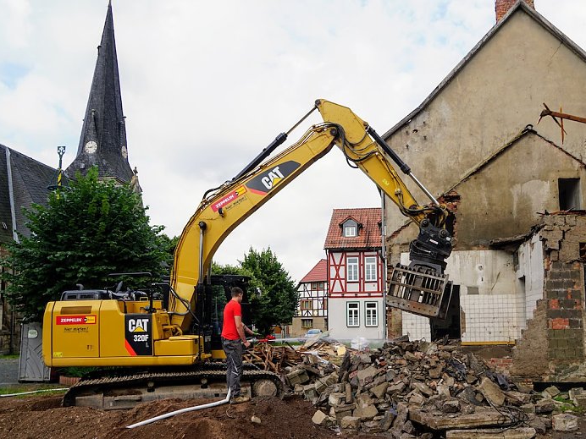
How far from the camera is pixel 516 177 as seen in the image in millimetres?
15341

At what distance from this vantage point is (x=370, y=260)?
145 feet

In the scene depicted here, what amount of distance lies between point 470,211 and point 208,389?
26.4 ft

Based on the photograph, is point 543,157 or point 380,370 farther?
point 543,157

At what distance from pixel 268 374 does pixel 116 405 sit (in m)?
2.41

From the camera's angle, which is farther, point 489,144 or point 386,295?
point 489,144

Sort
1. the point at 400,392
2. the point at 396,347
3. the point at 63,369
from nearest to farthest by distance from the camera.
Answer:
the point at 400,392
the point at 396,347
the point at 63,369

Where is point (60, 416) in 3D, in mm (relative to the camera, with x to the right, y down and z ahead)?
(-3236, 2749, 9115)

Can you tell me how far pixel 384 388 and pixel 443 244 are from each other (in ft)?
8.44

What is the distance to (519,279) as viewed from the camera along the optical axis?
14.5 meters

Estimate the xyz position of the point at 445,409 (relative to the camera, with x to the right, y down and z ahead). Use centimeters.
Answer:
(210, 263, 890)

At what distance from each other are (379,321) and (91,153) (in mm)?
23672

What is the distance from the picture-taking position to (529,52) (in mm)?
17765

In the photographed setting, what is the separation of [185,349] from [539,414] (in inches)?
217

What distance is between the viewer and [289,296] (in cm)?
4452

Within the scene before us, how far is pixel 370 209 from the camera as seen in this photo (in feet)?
151

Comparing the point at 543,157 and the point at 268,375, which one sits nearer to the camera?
the point at 268,375

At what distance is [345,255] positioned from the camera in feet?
147

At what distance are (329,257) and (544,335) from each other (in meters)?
32.8

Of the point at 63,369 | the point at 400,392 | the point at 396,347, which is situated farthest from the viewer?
the point at 63,369

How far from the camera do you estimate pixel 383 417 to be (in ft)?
30.5

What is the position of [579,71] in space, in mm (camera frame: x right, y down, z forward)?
(7888, -4078, 17653)

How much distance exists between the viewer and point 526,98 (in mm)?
17581
